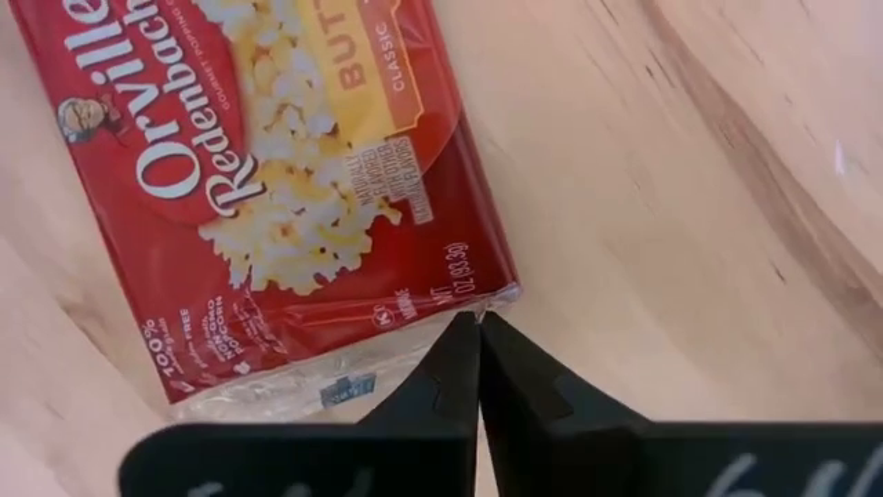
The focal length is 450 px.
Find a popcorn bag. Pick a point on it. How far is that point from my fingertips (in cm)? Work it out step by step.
Where the fingertips would meet: pixel (482, 327), depth ≈ 10.9 cm
Popcorn bag: pixel (262, 122), depth ≈ 10.2 cm
Forward = object depth - fingertip depth = 10.2 - 10.9 = -0.7 cm
Right of the fingertips ≈ -5.1 cm
Down from the fingertips ≈ -4.8 cm
Total distance = sqrt(forward^2 + right^2 + down^2) = sqrt((-0.7)^2 + (-5.1)^2 + (-4.8)^2) = 7.0 cm
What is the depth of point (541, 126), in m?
0.11
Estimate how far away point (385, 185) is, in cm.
10.3
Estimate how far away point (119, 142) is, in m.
0.10
